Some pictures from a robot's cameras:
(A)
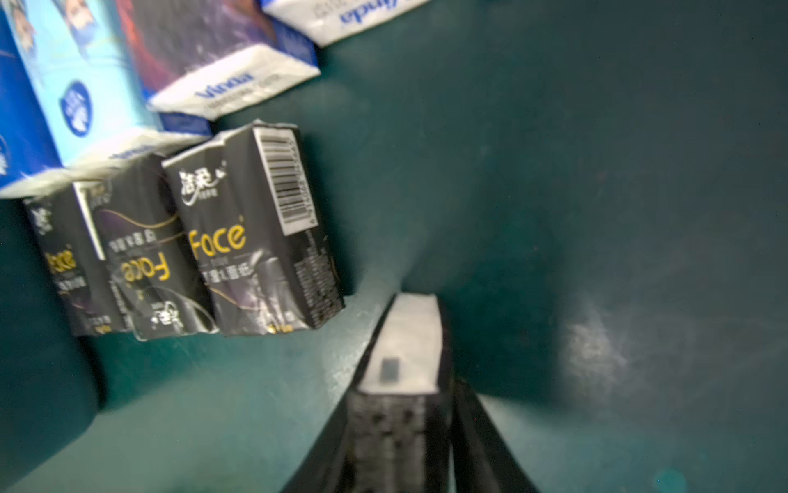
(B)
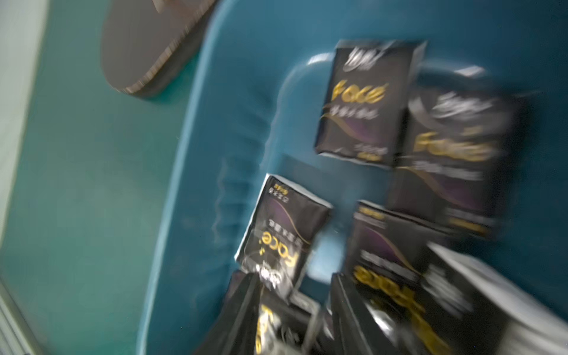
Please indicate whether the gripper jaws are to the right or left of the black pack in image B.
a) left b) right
a

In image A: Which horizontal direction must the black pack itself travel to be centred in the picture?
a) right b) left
a

